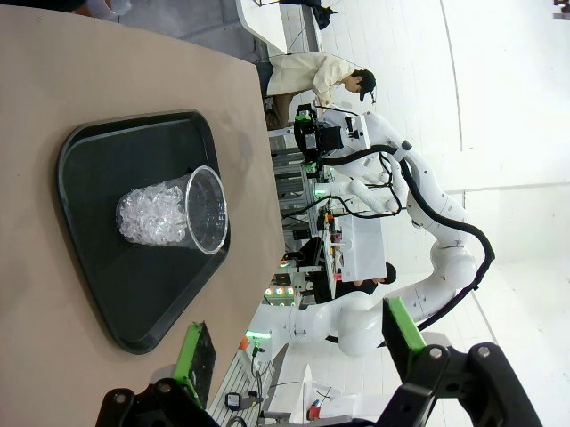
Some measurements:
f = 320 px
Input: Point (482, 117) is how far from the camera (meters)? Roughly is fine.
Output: It's 3.5 m away.
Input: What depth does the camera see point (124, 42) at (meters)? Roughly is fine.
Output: It's 0.3 m away.
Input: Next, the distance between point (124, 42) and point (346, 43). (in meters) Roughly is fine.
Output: 3.9 m or so.
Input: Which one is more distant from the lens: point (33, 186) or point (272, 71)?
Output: It would be point (272, 71).
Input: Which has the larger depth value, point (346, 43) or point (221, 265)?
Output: Point (346, 43) sits farther back.
